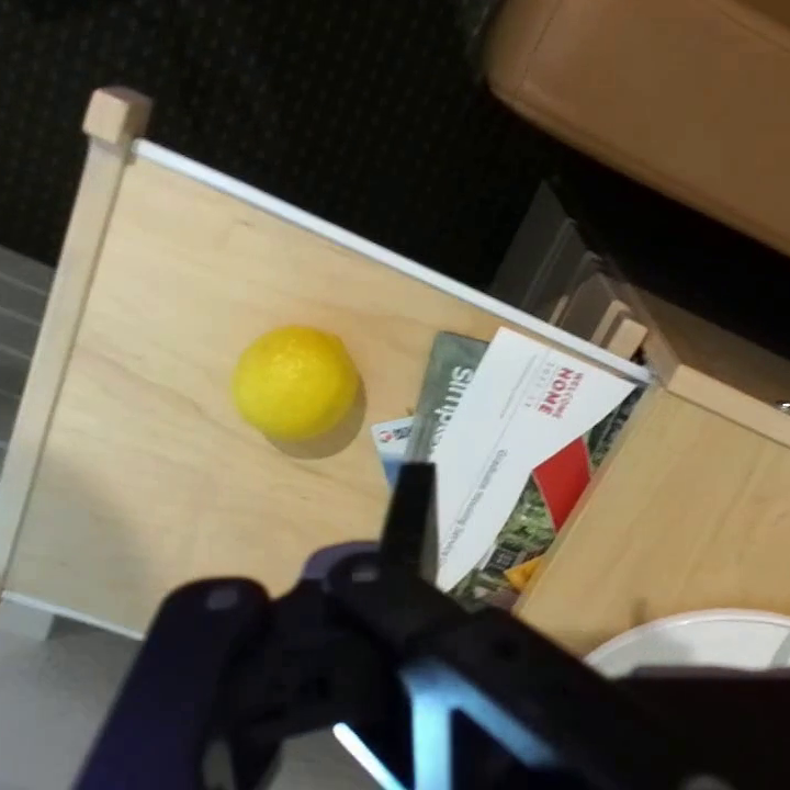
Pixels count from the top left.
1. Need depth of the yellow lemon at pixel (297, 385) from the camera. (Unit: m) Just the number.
0.460
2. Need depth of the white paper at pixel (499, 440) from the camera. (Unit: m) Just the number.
0.536
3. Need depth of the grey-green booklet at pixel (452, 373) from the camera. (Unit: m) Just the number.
0.516
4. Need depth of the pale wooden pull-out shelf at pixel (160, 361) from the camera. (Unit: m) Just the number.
0.510
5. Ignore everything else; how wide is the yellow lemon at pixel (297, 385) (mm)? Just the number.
71
